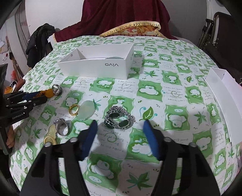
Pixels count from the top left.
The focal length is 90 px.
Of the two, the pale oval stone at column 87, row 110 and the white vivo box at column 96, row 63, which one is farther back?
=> the white vivo box
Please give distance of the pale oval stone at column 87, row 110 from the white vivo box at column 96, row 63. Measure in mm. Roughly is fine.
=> 91 millimetres
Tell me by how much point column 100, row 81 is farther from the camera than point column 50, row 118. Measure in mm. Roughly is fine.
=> 50 millimetres
